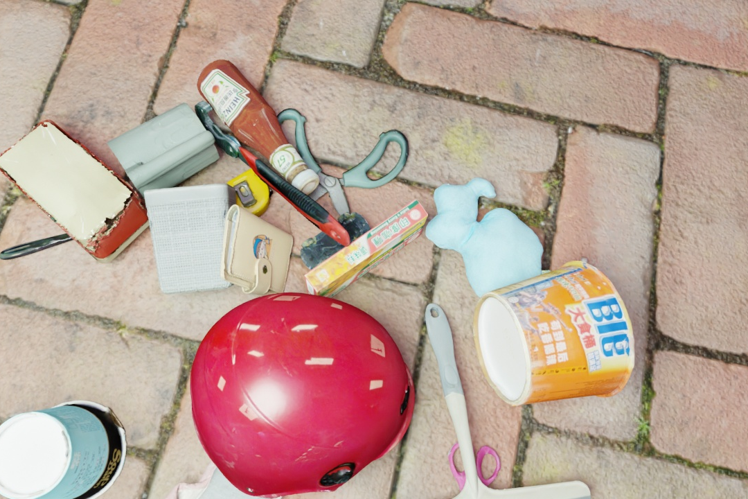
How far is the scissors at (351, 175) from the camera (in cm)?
80.7
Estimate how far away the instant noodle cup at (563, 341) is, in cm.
67.7
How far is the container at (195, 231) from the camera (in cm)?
71.8
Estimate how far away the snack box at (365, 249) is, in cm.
73.9
